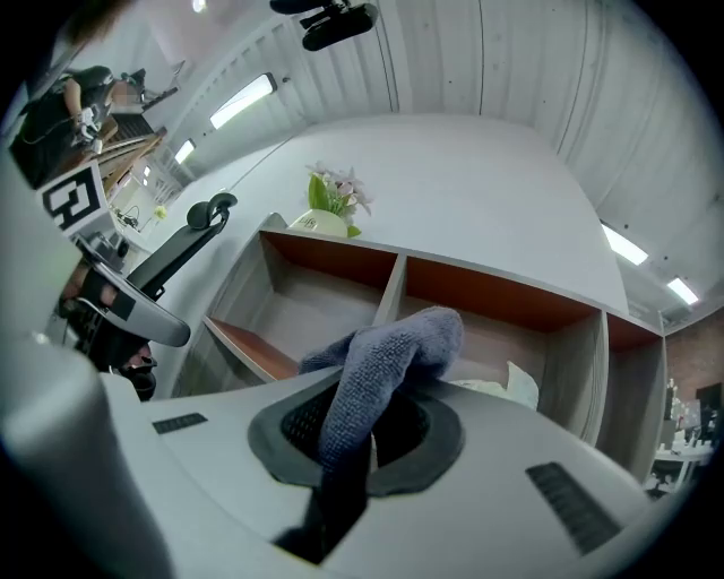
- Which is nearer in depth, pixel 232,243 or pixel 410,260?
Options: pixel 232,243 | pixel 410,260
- pixel 410,260
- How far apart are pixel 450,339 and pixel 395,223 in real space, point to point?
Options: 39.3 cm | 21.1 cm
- 39.3 cm
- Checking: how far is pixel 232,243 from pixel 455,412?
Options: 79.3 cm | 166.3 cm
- 79.3 cm
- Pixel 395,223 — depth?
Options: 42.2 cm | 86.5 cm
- 42.2 cm
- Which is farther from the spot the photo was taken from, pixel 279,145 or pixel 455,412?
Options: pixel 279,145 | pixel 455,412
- pixel 279,145
